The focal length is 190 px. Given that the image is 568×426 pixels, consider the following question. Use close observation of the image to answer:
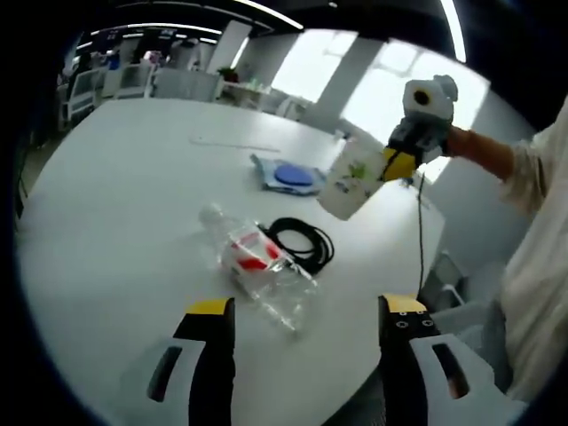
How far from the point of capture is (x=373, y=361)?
7.20 inches

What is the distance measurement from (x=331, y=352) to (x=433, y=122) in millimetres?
326

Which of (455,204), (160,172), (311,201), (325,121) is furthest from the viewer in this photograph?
(325,121)

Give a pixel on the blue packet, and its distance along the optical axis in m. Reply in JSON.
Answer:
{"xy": [289, 174], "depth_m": 0.444}

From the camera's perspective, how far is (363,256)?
0.355 meters

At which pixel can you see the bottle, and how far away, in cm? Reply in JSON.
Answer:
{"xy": [256, 266], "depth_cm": 17.1}

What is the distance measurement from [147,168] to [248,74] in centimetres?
588.6

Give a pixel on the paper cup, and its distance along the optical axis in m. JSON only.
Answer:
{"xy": [349, 178], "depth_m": 0.195}

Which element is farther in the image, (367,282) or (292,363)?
(367,282)

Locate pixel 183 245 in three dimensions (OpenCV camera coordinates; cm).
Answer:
(-14.6, 3.2, 19.8)

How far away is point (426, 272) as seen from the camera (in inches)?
17.14

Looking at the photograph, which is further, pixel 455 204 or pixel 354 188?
pixel 455 204

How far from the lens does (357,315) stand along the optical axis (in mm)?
237

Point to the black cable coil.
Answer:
[301,241]

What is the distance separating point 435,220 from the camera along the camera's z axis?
3.389 ft

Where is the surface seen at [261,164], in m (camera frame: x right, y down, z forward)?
(-0.086, -0.117, 0.388)

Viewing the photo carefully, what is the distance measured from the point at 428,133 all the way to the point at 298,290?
0.261 meters

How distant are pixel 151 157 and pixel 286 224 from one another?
1.031 feet

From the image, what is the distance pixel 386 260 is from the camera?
382 mm

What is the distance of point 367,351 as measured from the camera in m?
0.195

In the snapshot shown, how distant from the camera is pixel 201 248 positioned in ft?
0.690
